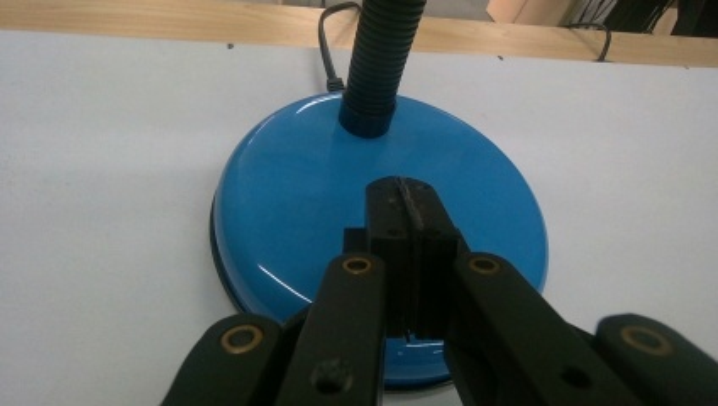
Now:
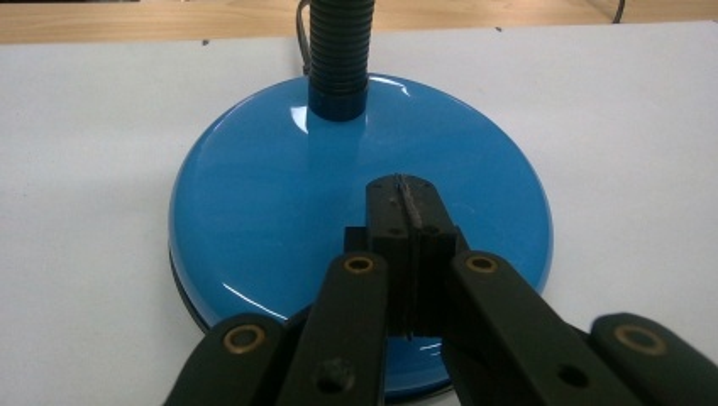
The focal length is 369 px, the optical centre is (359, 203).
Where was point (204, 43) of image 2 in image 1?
[229, 46]
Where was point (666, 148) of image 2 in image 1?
[641, 179]
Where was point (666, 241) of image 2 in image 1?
[638, 261]
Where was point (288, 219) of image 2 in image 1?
[326, 223]
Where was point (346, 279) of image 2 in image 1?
on the gripper
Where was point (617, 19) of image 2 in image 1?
[602, 56]
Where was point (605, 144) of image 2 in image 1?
[590, 173]
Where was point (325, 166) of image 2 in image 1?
[356, 178]
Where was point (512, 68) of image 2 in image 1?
[511, 96]
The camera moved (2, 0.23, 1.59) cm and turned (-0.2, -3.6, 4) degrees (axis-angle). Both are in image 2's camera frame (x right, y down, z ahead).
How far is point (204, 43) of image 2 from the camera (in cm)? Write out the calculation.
Match in image 1: (229, 46)
Lens distortion: small
With the camera's turn undone = (229, 46) rotated by (0.2, 3.6, -4) degrees = (244, 56)
Shift in x = 244 − 204 = 40 px
Pixels from centre = 244 − 359 = -115 px
Depth = (focal length × move right − pixels from centre × move ahead) ÷ shift = (369 × 2 − (-115) × 1.59) ÷ 40 = (738 − (-182.85)) ÷ 40 = 920.85 ÷ 40 = 23.0 cm
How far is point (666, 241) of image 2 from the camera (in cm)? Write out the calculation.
Match in image 1: (638, 261)
Lens distortion: small
With the camera's turn undone = (638, 261) rotated by (0.2, 3.6, -4) degrees = (680, 241)
Shift in x = 680 − 666 = 14 px
Pixels from centre = 680 − 359 = 321 px
Depth = (focal length × move right − pixels from centre × move ahead) ÷ shift = (369 × 2 − 321 × 1.59) ÷ 14 = (738 − 510.39) ÷ 14 = 227.61 ÷ 14 = 16.3 cm
